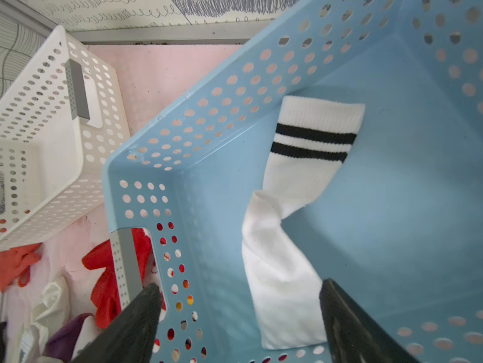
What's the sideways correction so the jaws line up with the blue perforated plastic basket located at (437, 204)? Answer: Roughly 14.7 cm right for the blue perforated plastic basket located at (437, 204).
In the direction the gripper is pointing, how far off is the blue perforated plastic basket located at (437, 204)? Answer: Roughly 6.5 cm ahead of the tips.
